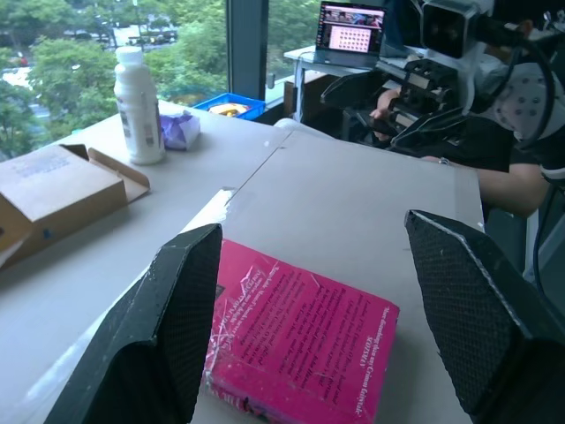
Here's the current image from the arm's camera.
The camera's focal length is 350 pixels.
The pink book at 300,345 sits 301 millimeters from the camera.
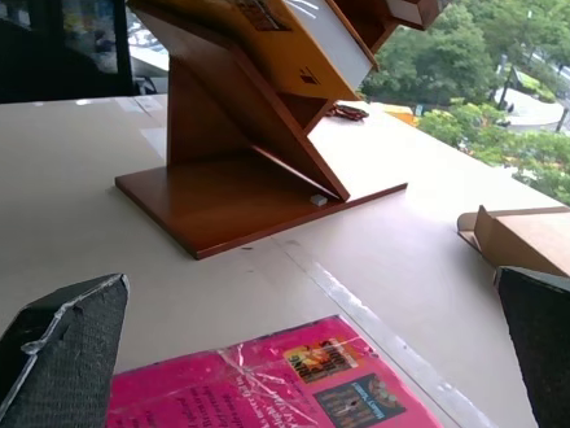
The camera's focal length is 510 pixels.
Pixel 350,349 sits 312 millimeters from the camera.
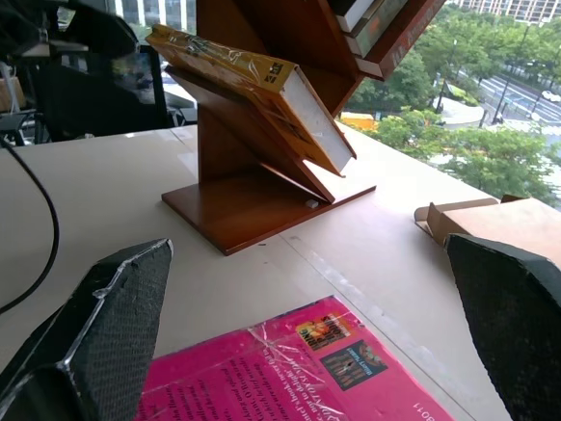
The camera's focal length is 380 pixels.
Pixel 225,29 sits 482 millimeters from the camera.
